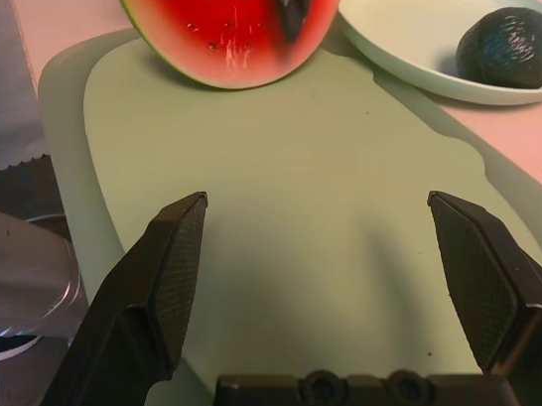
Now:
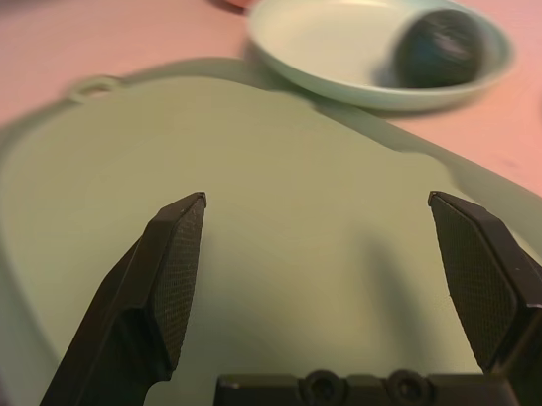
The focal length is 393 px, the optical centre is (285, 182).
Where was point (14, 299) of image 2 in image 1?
[87, 178]
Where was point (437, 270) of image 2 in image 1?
hidden
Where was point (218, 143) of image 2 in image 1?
[279, 92]
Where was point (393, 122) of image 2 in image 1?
[446, 108]
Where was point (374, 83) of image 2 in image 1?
[437, 68]
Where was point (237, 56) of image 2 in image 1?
hidden
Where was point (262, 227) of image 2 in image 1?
[301, 171]
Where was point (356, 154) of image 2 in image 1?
[402, 129]
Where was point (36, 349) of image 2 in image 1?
[98, 219]
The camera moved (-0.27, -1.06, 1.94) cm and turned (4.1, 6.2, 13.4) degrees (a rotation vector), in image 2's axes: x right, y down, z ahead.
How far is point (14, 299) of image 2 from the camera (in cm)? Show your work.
Match in image 1: (87, 178)
Lens distortion: small
Without the rotation = (87, 178) rotated by (-4.1, -6.2, -13.4) degrees = (38, 261)
Disparity in y = 261 - 299 = -38 px
Pixels from centre = 261 - 182 = 79 px
Depth = (focal length · move down - pixels from centre · move ahead) / disparity = (393 · (-1.06) - 79 · 1.94) / (-38) = (-416.58 - 153.26) / (-38) = -569.84 / (-38) = 15.0 cm
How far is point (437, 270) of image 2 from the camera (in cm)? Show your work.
Match in image 1: hidden, so can't triangulate
Depth by eye ≈ 15.6 cm
